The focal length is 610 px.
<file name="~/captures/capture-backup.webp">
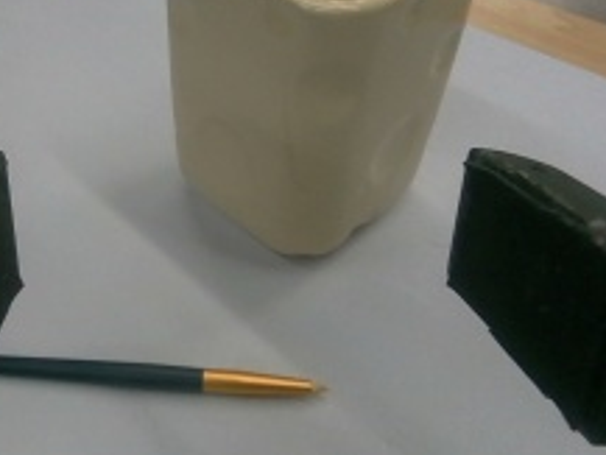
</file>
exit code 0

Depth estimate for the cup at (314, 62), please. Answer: Maybe 170 mm.
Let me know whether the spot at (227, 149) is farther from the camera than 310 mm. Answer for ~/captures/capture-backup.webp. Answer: nope
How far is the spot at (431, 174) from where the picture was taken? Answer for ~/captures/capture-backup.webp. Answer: 283 mm or so.
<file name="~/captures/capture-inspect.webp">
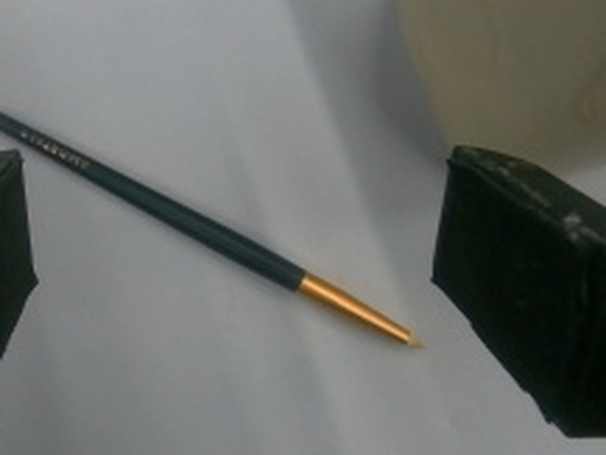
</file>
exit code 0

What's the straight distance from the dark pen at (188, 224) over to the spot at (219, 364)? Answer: My estimate is 42 mm.
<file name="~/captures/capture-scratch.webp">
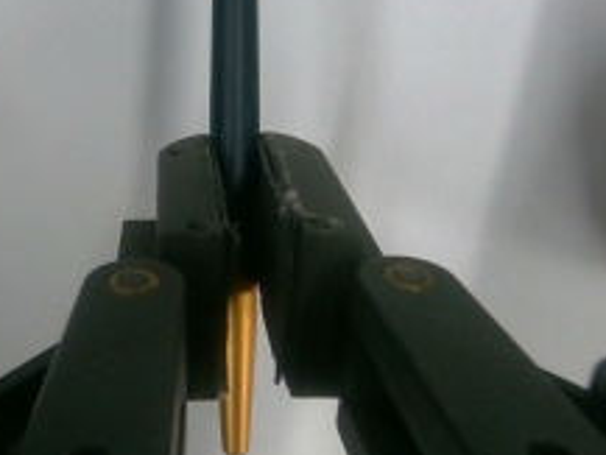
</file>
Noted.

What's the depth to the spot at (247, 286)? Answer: That's 97 mm.
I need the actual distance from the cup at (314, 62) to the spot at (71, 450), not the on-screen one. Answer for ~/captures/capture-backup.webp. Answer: Looks like 136 mm.
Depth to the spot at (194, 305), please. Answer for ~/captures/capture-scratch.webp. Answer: Maybe 76 mm.
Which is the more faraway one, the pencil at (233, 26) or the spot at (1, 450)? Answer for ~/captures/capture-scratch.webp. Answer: The pencil at (233, 26) is the farther one.
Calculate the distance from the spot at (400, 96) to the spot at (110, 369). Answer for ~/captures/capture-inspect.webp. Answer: approx 121 mm
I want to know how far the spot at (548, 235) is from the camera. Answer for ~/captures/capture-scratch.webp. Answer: About 165 mm.
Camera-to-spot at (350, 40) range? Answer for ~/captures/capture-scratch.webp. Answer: It's roughly 153 mm from the lens.
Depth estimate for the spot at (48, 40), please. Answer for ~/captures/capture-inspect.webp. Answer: Estimated at 179 mm.
